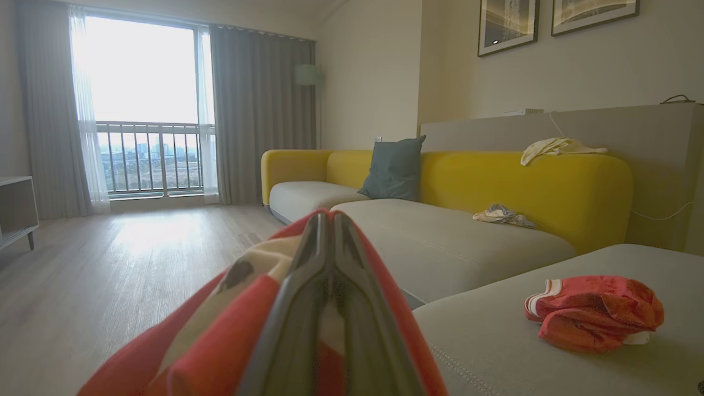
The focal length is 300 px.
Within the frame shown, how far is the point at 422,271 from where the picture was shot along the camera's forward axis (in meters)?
1.12

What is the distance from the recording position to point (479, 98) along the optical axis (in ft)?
7.13

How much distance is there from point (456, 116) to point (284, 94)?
7.094 ft

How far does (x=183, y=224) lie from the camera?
2.54 metres

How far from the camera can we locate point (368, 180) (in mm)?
2110

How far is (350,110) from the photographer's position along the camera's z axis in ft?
10.42

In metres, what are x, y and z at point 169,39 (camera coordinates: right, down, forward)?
(-1.931, -1.678, 2.988)

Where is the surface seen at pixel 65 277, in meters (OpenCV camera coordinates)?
(-1.483, 0.418, 1.456)

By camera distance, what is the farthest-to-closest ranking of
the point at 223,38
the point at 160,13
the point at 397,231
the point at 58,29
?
1. the point at 223,38
2. the point at 160,13
3. the point at 58,29
4. the point at 397,231

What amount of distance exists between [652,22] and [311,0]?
292.0 centimetres

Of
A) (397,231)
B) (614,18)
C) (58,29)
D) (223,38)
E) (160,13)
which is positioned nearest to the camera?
(397,231)

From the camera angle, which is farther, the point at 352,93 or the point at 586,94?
the point at 352,93

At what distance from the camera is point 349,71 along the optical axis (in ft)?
10.29

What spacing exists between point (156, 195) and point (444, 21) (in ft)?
10.82

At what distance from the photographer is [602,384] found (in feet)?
1.37

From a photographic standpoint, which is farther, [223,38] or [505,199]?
[223,38]

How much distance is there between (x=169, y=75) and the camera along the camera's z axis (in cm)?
305.0

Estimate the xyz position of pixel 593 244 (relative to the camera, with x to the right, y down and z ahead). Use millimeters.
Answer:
(918, 176, 1160)

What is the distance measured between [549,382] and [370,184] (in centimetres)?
167.7

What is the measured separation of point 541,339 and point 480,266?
16.74 inches

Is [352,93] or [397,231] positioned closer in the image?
[397,231]

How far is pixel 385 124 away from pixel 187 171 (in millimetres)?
2285

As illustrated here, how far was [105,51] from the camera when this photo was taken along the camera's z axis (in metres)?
2.71
